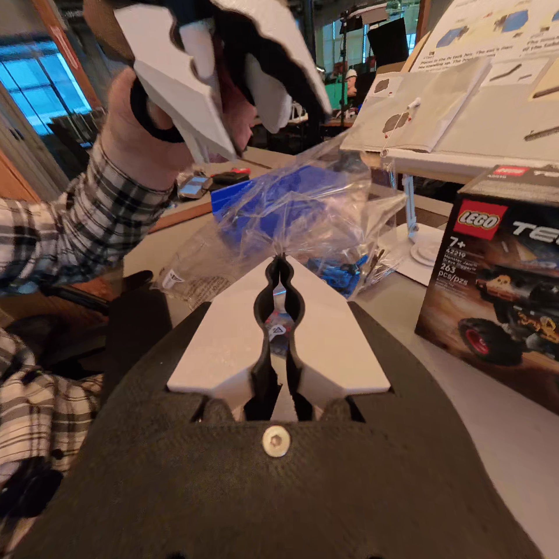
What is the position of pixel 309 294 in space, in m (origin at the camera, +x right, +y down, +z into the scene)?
(0.012, 0.006, 0.099)

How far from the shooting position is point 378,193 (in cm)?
22.0

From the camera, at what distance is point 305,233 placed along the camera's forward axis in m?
0.147

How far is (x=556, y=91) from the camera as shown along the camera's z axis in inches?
9.75

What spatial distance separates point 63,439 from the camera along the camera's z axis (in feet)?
0.848

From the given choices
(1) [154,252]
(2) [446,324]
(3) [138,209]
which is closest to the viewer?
(2) [446,324]

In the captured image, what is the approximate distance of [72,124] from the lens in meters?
3.285

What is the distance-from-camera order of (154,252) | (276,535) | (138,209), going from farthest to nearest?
(154,252), (138,209), (276,535)

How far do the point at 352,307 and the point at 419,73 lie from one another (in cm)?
47.0

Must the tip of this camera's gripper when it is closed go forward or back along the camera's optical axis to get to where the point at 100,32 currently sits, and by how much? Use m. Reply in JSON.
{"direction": "back", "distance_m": 0.039}

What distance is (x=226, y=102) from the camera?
0.177 metres

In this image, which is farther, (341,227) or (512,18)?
(512,18)

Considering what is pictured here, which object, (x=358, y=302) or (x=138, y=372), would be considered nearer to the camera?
(x=138, y=372)

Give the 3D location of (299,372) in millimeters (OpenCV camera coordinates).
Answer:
(6, 28, 71)

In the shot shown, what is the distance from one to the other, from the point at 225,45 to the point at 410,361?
0.198m

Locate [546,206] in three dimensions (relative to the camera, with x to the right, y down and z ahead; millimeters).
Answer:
(183, -50, 160)

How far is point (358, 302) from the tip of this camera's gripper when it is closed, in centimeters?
26.0

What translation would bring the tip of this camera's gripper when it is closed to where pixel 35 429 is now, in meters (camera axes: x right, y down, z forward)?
(-0.232, 0.157, 0.069)

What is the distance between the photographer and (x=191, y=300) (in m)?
0.175

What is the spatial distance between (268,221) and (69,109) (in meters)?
6.521

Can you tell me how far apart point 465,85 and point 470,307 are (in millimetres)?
297

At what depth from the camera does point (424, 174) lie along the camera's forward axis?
334 mm

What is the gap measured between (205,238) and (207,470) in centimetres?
14.5

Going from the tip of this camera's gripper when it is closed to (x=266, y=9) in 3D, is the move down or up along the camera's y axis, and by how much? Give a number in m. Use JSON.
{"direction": "up", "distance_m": 0.124}

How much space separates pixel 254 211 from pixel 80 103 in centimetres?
646.7

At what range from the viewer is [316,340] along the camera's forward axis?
0.256ft

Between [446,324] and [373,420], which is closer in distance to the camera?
[373,420]
